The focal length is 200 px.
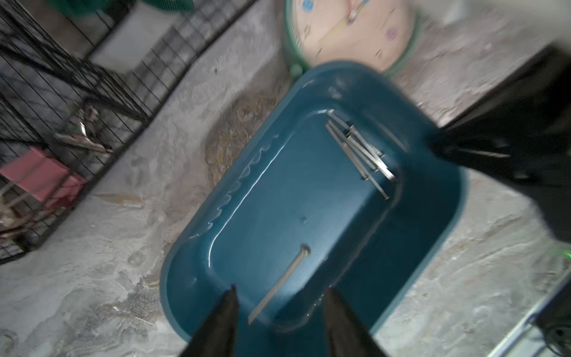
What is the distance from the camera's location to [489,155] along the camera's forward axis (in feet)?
0.430

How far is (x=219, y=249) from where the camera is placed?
21.9cm

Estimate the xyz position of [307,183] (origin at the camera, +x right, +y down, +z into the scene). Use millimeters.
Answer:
(28, 2, 218)

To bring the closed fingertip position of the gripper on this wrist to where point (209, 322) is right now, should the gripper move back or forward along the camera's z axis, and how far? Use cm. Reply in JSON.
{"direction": "back", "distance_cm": 2.4}

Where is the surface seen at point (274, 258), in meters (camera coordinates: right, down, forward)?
(-0.008, 0.081, 0.221)

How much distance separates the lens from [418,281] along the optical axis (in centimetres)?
22.8

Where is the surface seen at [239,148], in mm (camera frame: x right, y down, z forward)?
(-45, -33, 215)

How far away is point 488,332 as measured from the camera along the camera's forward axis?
23.4cm

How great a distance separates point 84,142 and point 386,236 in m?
0.320

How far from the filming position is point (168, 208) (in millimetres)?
216

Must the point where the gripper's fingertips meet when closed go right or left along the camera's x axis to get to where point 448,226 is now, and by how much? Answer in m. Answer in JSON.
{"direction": "right", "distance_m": 0.131}

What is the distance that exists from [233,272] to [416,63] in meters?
0.293

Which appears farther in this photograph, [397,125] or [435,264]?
[435,264]

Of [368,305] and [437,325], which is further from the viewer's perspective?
[437,325]

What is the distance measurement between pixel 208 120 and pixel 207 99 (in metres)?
0.020

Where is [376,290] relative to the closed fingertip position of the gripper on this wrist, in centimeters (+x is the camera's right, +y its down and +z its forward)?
(8.5, 4.1, 8.3)

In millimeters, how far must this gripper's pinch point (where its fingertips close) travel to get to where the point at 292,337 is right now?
162

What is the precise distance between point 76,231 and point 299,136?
10.16 inches

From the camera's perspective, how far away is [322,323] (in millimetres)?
208

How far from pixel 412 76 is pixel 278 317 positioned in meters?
0.291

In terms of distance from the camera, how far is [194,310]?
0.172m

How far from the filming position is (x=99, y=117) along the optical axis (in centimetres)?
20.3

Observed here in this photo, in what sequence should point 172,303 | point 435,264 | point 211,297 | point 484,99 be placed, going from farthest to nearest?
point 435,264, point 211,297, point 172,303, point 484,99

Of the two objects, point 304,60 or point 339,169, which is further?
point 339,169

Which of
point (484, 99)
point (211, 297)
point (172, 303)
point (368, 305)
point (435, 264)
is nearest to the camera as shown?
point (484, 99)

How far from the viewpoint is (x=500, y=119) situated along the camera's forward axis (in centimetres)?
10.8

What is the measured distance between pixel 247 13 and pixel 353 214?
230mm
